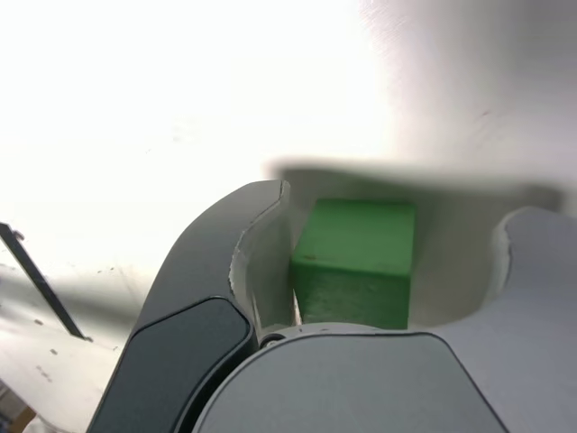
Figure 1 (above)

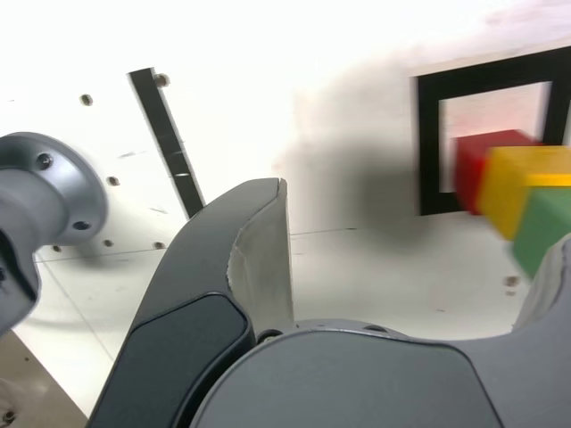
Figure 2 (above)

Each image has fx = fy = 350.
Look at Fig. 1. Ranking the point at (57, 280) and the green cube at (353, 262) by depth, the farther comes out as the point at (57, 280).
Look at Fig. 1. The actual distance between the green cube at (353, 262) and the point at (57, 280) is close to 271 mm.
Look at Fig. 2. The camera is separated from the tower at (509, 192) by 180 mm.
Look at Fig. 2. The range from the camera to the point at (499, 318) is 322 mm.
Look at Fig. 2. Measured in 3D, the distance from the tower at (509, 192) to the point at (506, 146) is 50 mm.
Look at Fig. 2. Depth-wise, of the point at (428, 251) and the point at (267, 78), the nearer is the point at (267, 78).
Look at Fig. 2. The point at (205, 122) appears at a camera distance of 256 mm.
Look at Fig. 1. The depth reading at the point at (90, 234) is 226 mm.
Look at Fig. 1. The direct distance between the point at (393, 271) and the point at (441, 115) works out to 53 mm.
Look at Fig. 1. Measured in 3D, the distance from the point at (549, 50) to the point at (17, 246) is 336 mm.
